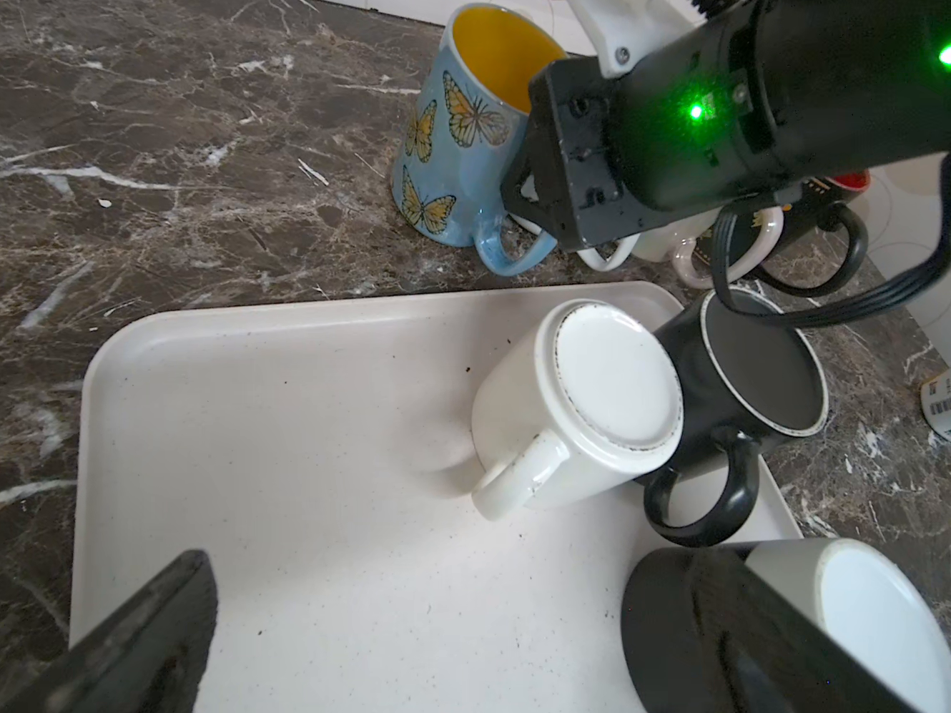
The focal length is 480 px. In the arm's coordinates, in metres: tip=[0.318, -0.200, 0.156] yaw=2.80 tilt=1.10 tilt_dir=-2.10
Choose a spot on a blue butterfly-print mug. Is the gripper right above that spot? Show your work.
Blue butterfly-print mug: pixel (464, 133)
Spot straight below the gripper: (335, 629)
Offset right in the picture ≈ 0.027 m
Offset up in the picture ≈ 0.209 m
Picture right, in the arm's axes = (cos(yaw), sin(yaw)) = (cos(2.80), sin(2.80)) = (-0.942, 0.335)
Picture up, in the arm's axes = (-sin(yaw), cos(yaw)) = (-0.335, -0.942)
Move = offset right · picture right + offset up · picture up = 0.027 · (-0.942, 0.335) + 0.209 · (-0.335, -0.942) = (-0.095, -0.188) m
New position = tip + move = (0.318, -0.200) + (-0.095, -0.188) = (0.223, -0.388) m
Distance to move = √((-0.095)² + (-0.188)²) = 0.211 m
Lined up (within 0.02 m)? 0.211 ≥ 0.02, so no
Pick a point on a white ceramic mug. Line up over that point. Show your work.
White ceramic mug: pixel (845, 586)
Spot straight below the gripper: (335, 629)
Offset right in the picture ≈ 0.177 m
Offset up in the picture ≈ 0.010 m
Picture right, in the arm's axes = (cos(yaw), sin(yaw)) = (cos(2.80), sin(2.80)) = (-0.942, 0.335)
Picture up, in the arm's axes = (-sin(yaw), cos(yaw)) = (-0.335, -0.942)
Move = offset right · picture right + offset up · picture up = 0.177 · (-0.942, 0.335) + 0.010 · (-0.335, -0.942) = (-0.170, 0.050) m
New position = tip + move = (0.318, -0.200) + (-0.170, 0.050) = (0.148, -0.150) m
Distance to move = √((-0.170)² + 0.050²) = 0.177 m
Already lined up (within 0.02 m)? 0.177 ≥ 0.02, so no
